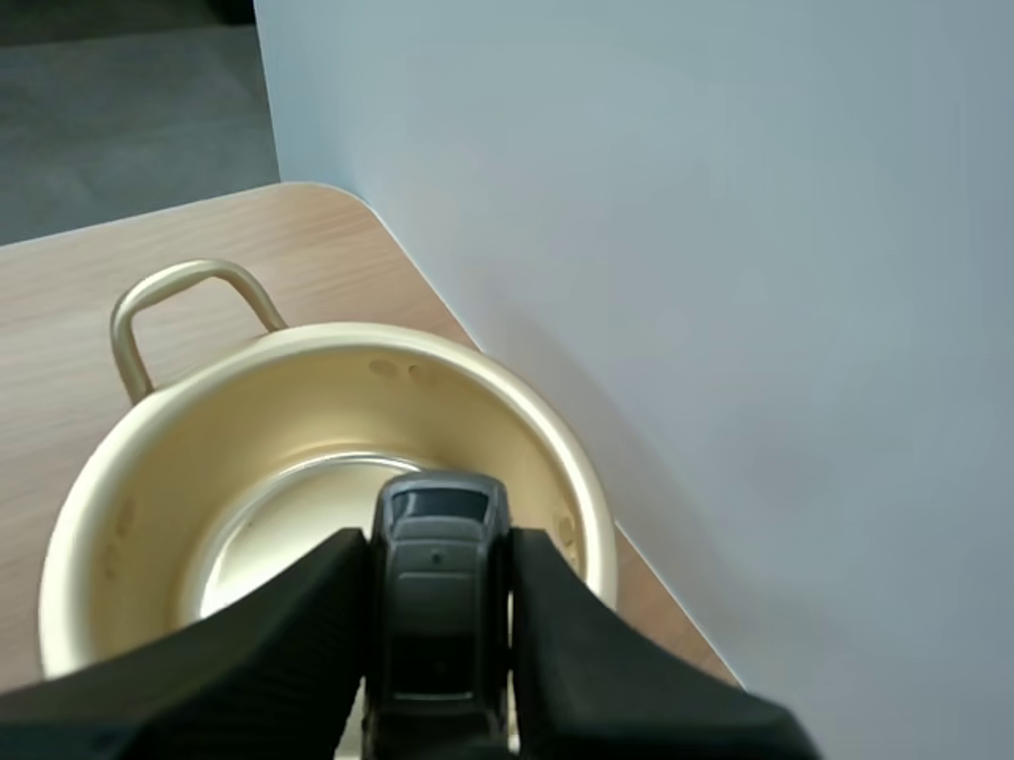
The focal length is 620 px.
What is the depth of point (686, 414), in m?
0.227
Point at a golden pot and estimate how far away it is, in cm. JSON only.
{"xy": [319, 402], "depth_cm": 23.9}
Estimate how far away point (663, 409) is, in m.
0.237
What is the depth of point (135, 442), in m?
0.198
